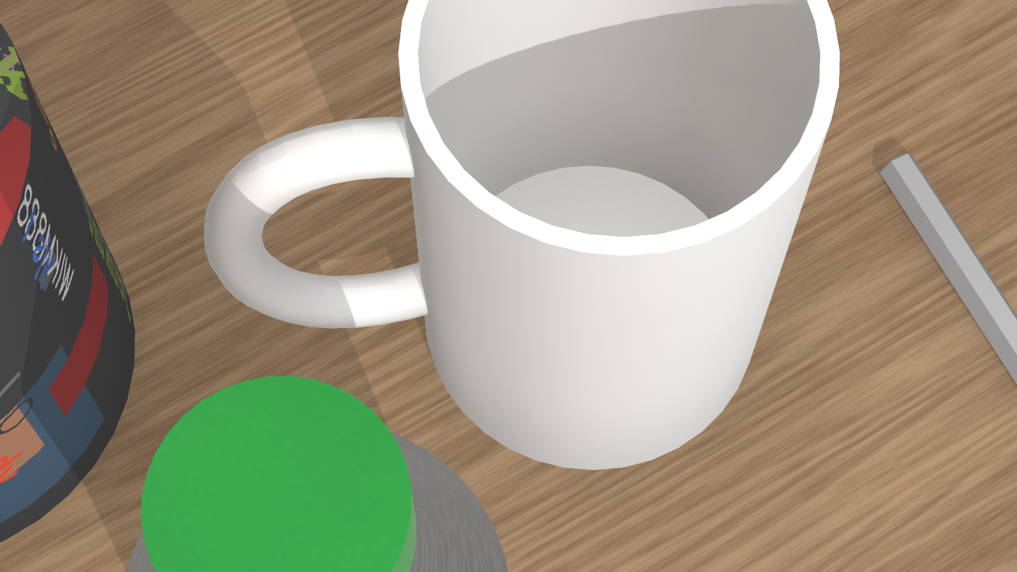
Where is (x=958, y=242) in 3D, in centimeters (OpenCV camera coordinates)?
(9.1, -0.9, 40.2)

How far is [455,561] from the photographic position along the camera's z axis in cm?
25.0

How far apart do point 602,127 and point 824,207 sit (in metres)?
0.053

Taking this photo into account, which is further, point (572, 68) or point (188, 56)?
point (188, 56)

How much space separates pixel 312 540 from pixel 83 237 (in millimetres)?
144

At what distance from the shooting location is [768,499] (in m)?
0.389

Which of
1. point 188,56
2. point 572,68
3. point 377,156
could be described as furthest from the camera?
point 188,56

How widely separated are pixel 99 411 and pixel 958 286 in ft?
0.566

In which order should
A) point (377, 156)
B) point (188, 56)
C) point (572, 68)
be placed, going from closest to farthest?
point (377, 156) < point (572, 68) < point (188, 56)

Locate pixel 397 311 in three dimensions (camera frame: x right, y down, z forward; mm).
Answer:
(-21, 5, 374)

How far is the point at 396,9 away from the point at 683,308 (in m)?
0.141

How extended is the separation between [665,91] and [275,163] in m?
0.091

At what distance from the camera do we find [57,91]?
16.65 inches

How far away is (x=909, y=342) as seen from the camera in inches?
15.82

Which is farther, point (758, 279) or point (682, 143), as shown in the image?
point (682, 143)

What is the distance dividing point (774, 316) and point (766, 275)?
7.4cm

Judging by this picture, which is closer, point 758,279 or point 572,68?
point 758,279

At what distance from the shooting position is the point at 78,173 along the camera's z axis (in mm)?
416

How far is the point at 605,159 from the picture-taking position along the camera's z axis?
1.340ft

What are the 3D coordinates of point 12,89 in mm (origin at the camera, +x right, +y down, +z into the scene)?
(-77, -31, 309)

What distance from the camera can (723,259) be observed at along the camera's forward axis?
0.303 metres

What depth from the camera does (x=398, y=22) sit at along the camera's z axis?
42.9 cm

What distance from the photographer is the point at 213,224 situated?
0.330 metres
